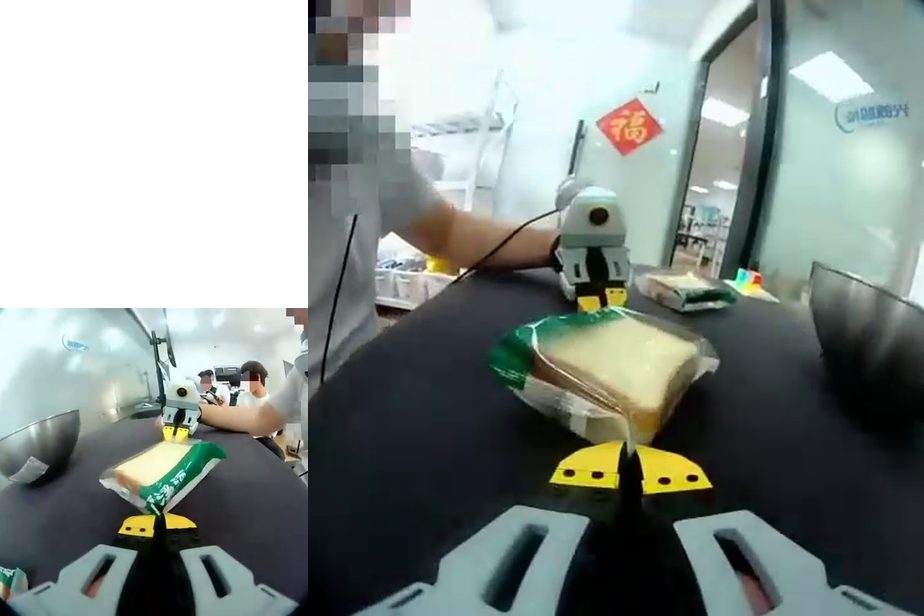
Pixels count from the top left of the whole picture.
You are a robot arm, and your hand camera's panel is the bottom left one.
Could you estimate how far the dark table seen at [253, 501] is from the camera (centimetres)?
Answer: 12.6 centimetres
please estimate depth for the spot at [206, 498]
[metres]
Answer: 0.152 metres
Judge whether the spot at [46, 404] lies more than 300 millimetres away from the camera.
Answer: yes
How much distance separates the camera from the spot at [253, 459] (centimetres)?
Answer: 21.2 centimetres
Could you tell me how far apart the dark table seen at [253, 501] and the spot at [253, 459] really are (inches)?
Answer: 4.9 inches
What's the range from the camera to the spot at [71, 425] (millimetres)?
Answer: 241 millimetres
